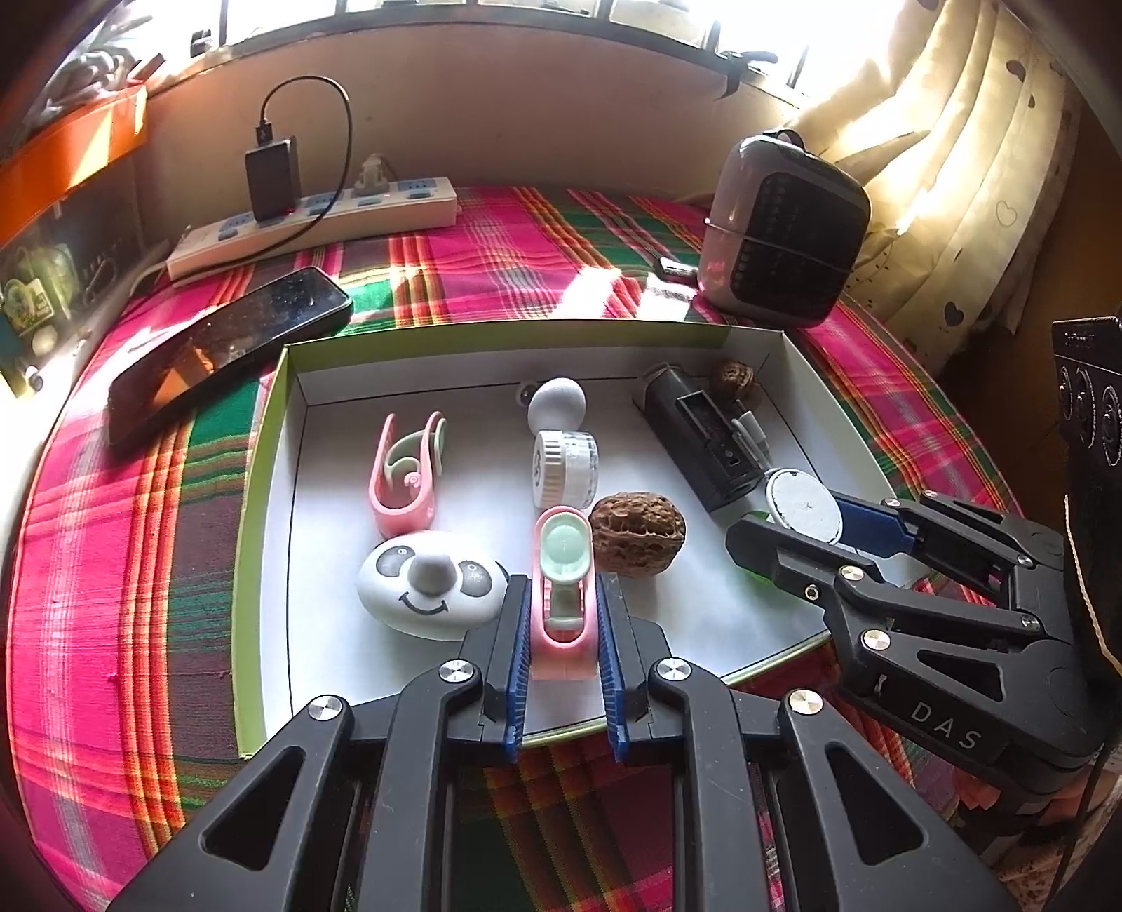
If the pink clip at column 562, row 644 and the white ball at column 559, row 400 were slid sideways until both sat on one line of sight from the camera, which would block the view of the other, the pink clip or the white ball?
[A] the pink clip
[B] the white ball
[A]
For the pink clip and the white ball to be equally far from the camera by moving only the white ball, should the white ball go away from the camera or toward the camera?
[A] toward the camera
[B] away from the camera
[A]
